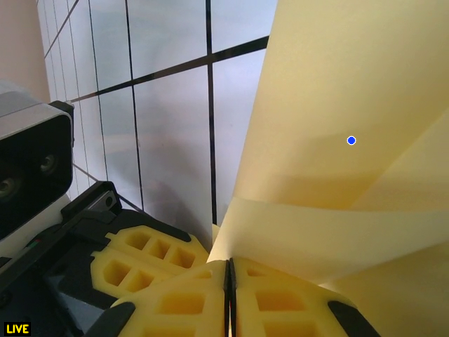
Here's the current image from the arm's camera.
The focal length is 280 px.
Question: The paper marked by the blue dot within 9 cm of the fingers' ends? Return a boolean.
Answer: True

